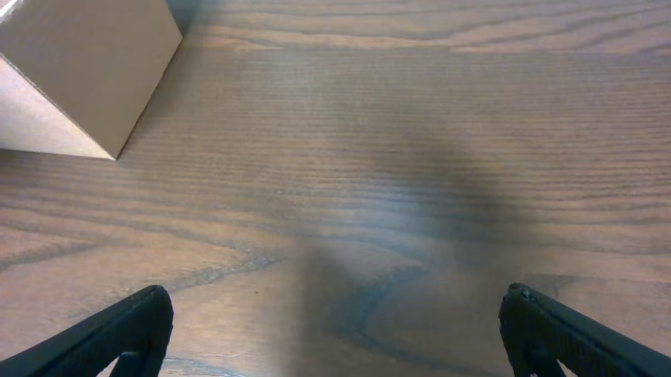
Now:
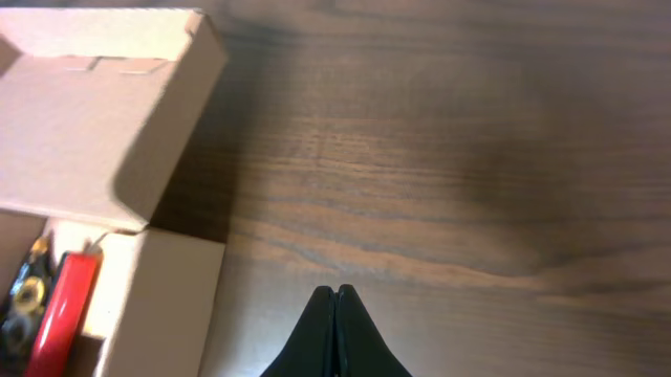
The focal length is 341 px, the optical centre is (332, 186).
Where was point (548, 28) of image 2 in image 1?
out of view
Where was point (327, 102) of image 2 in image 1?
out of view
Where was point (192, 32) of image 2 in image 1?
out of view
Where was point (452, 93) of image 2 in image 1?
out of view
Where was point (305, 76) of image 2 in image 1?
out of view
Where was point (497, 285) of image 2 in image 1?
[417, 45]
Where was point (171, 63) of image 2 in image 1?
out of view
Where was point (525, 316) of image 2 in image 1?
[442, 60]
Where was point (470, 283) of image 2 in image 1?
[395, 45]
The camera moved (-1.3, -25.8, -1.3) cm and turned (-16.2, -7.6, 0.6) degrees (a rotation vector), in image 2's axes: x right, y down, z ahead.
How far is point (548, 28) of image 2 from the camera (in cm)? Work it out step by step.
In image 1: out of view, so can't triangulate
Estimated depth ≈ 27.3 cm
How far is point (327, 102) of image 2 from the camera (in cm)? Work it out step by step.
In image 1: out of view, so can't triangulate
Estimated depth ≈ 29.3 cm
